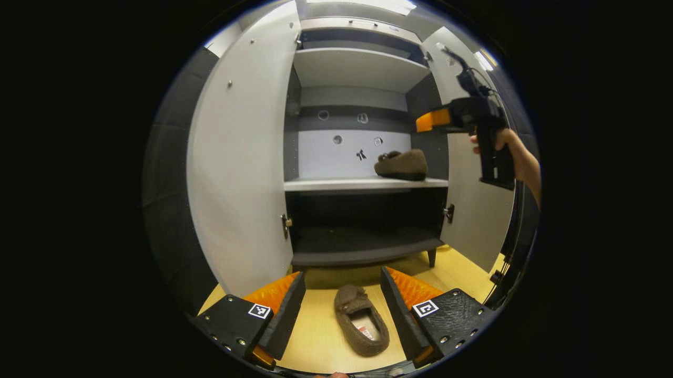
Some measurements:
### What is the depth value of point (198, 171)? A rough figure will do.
About 11 cm from the camera.

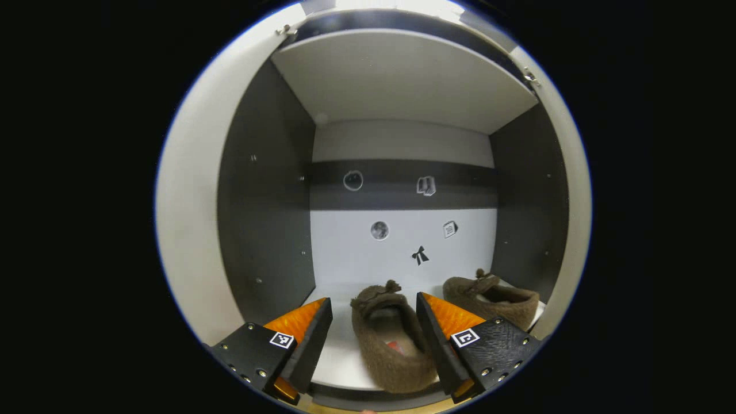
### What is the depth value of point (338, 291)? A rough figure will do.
About 36 cm from the camera.

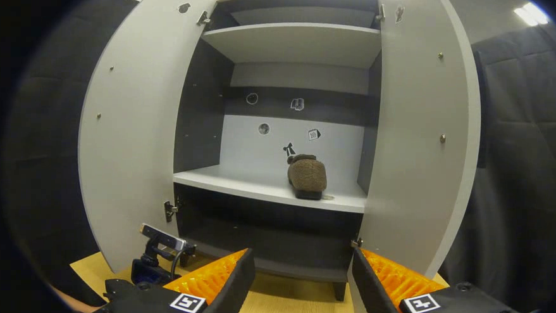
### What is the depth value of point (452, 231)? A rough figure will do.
About 10 cm from the camera.

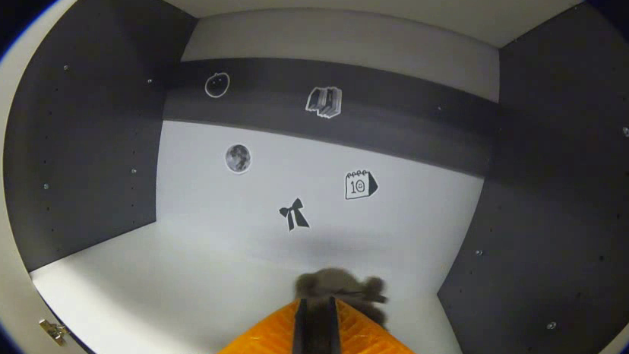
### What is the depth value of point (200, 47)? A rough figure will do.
About 31 cm from the camera.

